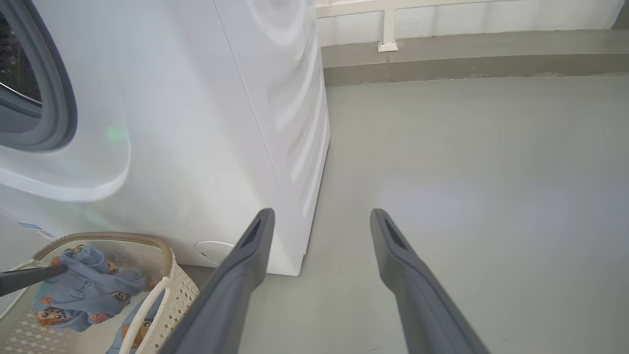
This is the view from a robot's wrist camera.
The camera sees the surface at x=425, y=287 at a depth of 6.6 centimetres.
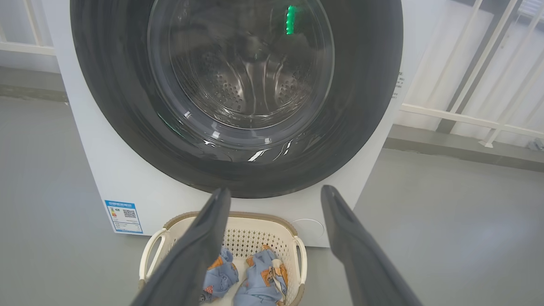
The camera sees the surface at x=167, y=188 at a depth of 49.2 centimetres.
